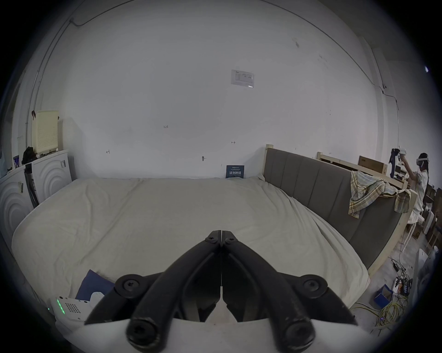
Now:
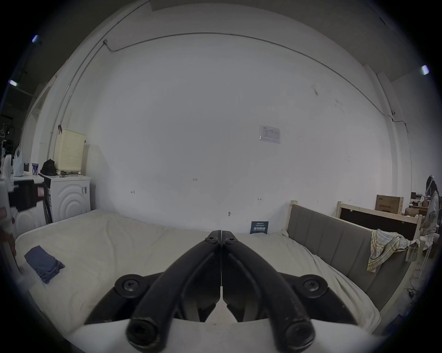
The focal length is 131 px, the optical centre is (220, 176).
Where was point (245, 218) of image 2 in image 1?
[219, 162]
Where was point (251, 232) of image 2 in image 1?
[227, 176]
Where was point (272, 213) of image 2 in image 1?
[247, 157]
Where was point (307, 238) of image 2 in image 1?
[282, 180]
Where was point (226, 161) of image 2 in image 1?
[197, 105]
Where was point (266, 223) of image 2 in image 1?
[242, 167]
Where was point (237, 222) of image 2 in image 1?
[212, 167]
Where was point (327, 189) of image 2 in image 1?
[305, 137]
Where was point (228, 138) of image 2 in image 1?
[197, 83]
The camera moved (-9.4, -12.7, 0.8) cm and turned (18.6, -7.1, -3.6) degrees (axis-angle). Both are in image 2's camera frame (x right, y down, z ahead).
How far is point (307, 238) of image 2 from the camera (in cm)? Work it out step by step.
In image 1: (282, 180)
Lens distortion: too large to triangulate
Depth by eye ≈ 75.5 cm
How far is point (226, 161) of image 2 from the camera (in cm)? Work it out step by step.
In image 1: (197, 105)
Lens distortion: too large to triangulate
Depth by eye ≈ 117.2 cm
